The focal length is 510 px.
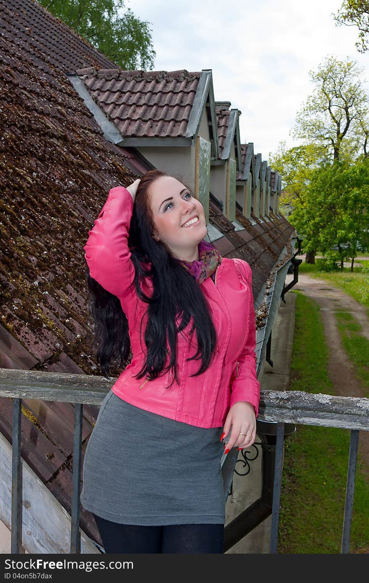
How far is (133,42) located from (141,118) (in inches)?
926

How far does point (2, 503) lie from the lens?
2102 mm

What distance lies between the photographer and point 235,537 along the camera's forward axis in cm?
511

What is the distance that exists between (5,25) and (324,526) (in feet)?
27.7

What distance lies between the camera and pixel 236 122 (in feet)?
30.1

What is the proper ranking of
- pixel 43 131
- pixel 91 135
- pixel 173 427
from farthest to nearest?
pixel 91 135
pixel 43 131
pixel 173 427

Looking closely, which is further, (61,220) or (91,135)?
(91,135)

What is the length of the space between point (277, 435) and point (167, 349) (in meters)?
0.54

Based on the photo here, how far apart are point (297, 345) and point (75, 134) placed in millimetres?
13654

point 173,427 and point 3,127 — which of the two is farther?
point 3,127

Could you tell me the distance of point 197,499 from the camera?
1.58 meters

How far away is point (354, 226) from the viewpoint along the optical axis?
33000 millimetres

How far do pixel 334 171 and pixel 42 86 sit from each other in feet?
104

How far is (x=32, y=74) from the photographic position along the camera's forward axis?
5594mm

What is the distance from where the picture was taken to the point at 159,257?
1.73 meters

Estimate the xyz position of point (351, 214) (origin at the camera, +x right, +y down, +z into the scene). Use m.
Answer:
(10.99, -5.03, 33.38)

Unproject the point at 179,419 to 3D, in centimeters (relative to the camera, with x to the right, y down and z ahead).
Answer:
(-2, 40, 157)

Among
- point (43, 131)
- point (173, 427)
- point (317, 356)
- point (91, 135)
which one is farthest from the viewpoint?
point (317, 356)

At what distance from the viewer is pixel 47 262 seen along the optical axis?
312 cm

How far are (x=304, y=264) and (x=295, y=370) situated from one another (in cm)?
2968

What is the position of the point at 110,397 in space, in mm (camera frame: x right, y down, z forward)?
(-247, 356, 1700)

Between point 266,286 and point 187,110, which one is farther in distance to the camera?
point 266,286

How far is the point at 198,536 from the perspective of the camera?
5.18 ft
